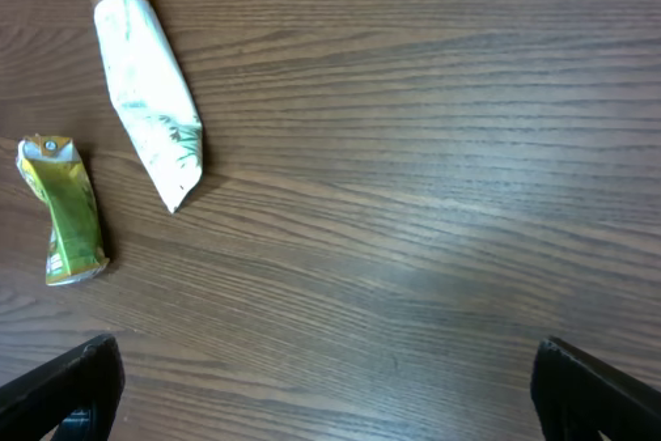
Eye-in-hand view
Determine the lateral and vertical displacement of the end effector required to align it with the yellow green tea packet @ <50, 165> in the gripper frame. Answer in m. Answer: left 0.246m, down 0.054m
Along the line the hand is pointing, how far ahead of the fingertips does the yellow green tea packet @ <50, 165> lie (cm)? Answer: 28.2cm
